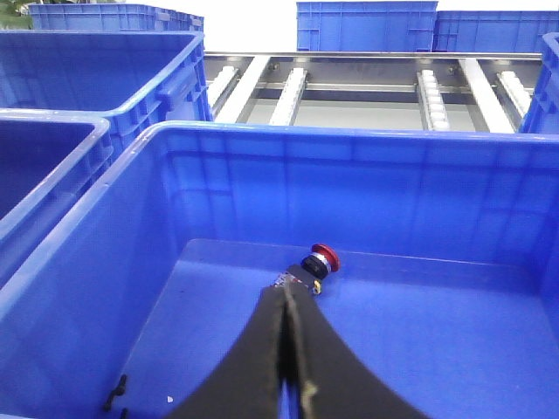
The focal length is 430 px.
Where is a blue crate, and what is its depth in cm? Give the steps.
Location: (328, 25)
Opposite edges: (298, 26), (433, 26)
Size in the image = 433 − 298 = 135 px
True size ≈ 41.7 cm
Depth = focal length × true size / size in the image = 430 × 41.7 / 135 = 132.8 cm
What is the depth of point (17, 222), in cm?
33.5
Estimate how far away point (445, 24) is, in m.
1.61
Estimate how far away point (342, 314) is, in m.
0.44
